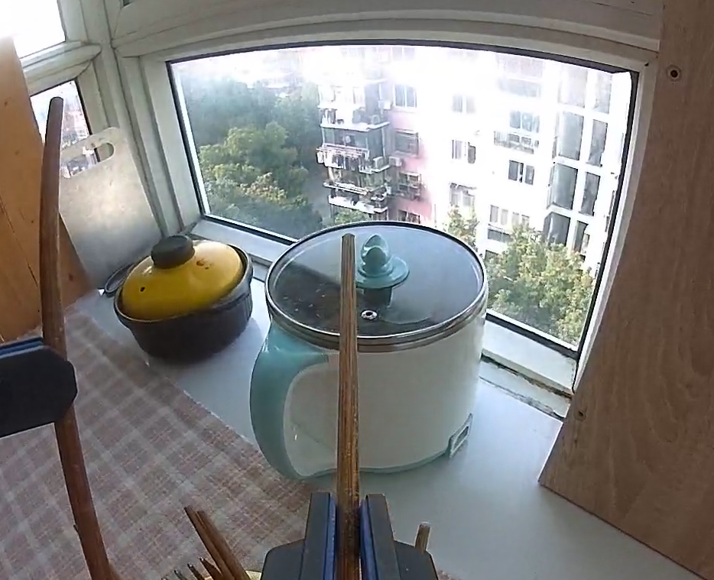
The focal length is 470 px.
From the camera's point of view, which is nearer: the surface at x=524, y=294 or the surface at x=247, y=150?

The surface at x=524, y=294

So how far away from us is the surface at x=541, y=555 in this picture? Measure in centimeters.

30.0 centimeters

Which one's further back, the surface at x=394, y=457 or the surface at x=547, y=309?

The surface at x=547, y=309

